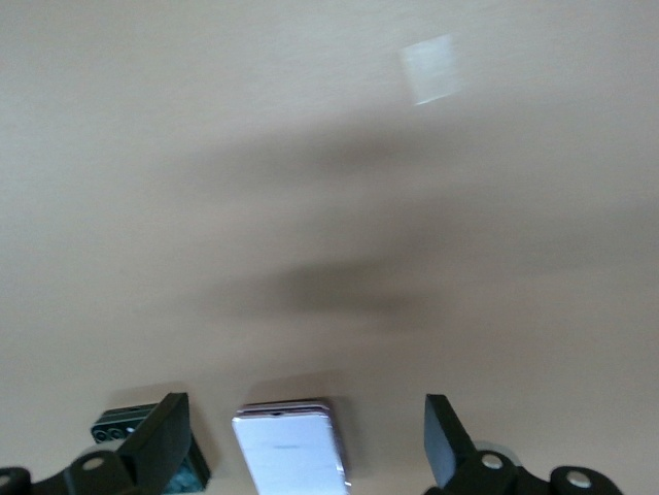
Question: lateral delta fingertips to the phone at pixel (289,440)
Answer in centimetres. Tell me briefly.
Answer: 2.2 cm left, approximately.

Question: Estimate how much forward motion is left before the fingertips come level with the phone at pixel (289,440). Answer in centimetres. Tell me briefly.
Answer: Approximately 12.8 cm.

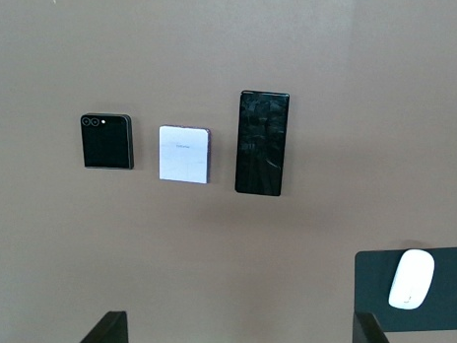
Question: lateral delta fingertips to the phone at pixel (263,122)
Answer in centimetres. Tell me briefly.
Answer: 0.7 cm right, approximately.

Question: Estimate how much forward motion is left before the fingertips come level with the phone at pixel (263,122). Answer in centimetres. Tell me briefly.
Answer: Approximately 41.3 cm.

